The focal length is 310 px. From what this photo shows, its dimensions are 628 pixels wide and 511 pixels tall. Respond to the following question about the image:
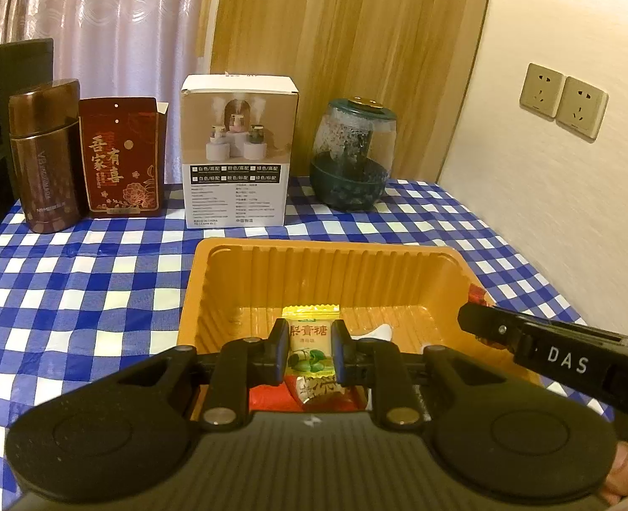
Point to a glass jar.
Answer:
(354, 156)

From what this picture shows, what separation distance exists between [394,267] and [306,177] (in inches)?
11.64

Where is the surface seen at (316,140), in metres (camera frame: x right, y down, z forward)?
(0.004, -0.174, 0.452)

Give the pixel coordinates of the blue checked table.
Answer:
(89, 278)

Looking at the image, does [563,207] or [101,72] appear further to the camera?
[101,72]

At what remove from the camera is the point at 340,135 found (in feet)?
1.361

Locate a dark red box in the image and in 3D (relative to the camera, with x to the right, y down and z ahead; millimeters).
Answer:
(121, 156), at (-240, -122, 323)

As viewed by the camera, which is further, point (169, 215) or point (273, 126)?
point (169, 215)

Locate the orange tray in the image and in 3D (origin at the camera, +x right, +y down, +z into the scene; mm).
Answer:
(320,253), at (6, -2, 293)

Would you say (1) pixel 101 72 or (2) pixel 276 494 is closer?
(2) pixel 276 494

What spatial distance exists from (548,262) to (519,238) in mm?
76

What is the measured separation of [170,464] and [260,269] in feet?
0.811

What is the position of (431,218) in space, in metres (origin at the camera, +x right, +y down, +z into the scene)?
(0.206, -0.064, 0.522)

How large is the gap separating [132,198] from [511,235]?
0.632 meters

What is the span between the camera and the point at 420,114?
21.67 inches

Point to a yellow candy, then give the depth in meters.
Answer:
[310,341], 0.142 meters

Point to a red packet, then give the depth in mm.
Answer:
(274,400), 201 mm

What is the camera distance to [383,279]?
1.040 ft

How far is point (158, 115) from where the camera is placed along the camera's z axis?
0.316 meters

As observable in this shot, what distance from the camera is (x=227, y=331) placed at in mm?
266

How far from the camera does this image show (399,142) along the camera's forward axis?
0.579 metres

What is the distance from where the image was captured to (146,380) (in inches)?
2.87

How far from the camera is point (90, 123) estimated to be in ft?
0.922
